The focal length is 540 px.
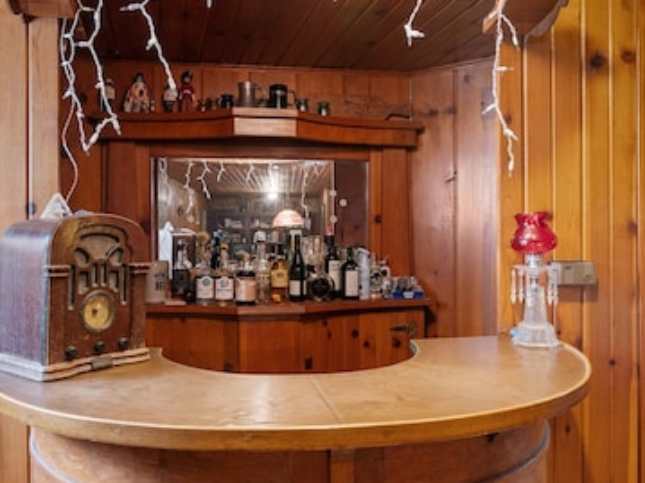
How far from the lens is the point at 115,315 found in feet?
3.93

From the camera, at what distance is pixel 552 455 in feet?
5.77

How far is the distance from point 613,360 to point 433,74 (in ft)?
5.83

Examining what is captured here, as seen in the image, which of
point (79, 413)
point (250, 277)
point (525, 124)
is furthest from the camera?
point (250, 277)

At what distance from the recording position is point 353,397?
99 cm

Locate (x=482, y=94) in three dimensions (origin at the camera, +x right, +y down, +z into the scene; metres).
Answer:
(0.82, -0.76, 2.82)

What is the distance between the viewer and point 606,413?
1819 millimetres

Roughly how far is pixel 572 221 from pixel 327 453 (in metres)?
1.20

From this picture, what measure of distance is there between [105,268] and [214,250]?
62.5 inches

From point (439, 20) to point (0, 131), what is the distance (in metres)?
1.72

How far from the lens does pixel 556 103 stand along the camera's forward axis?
68.2 inches

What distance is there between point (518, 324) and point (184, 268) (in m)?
1.70

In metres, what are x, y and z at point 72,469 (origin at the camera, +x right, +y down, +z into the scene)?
(-0.48, 0.43, 1.02)

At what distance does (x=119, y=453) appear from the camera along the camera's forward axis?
97 centimetres

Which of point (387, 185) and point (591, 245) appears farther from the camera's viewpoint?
point (387, 185)

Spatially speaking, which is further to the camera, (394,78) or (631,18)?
(394,78)

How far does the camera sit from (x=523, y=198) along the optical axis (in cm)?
169

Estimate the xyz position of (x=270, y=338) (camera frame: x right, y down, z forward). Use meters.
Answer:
(-0.24, 0.44, 2.48)

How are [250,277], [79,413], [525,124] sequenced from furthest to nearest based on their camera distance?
[250,277] > [525,124] > [79,413]

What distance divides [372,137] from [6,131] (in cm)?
178

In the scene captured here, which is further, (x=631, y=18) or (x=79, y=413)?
(x=631, y=18)

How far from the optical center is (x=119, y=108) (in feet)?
8.92

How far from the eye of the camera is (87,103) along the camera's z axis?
2.68 meters
